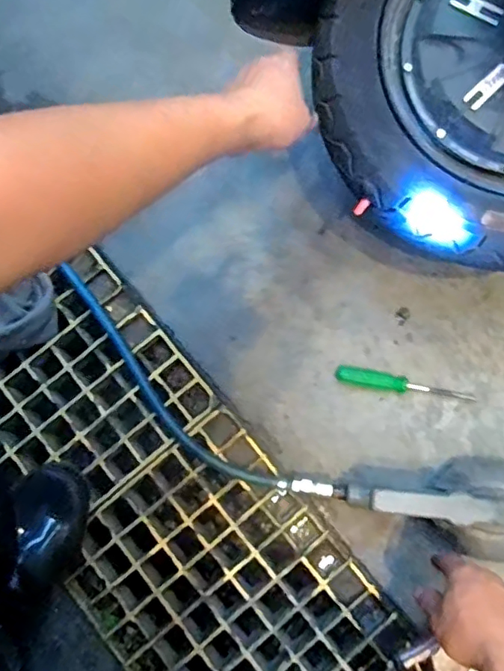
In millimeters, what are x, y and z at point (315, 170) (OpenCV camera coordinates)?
(82, -213, 697)

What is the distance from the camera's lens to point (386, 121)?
0.490 m

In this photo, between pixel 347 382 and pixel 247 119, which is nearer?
pixel 247 119

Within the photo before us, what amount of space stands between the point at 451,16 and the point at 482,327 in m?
0.340

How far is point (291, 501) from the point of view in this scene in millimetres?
630

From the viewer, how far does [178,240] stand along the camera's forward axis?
69.7cm

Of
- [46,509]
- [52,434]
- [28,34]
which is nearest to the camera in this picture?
[46,509]

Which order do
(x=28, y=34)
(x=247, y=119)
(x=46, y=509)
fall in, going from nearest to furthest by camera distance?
(x=247, y=119)
(x=46, y=509)
(x=28, y=34)

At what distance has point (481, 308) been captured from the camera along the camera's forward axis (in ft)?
2.167

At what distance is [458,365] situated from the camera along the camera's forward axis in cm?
64.6

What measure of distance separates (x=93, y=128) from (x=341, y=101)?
0.266 meters

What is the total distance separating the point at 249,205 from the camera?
0.694 meters

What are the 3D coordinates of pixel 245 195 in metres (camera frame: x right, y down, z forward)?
(-0.008, -0.182, 0.698)

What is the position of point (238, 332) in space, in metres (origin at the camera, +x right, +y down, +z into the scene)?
(-0.017, -0.004, 0.672)

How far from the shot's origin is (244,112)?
1.315 feet

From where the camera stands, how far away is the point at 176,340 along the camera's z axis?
0.667 meters

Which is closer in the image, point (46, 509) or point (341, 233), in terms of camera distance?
point (46, 509)

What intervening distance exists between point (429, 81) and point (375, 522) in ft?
1.554

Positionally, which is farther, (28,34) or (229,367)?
(28,34)

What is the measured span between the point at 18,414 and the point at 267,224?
1.282 feet

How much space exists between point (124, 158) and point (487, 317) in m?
0.499

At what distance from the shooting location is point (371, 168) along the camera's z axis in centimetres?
48.8

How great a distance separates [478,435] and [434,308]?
0.160m
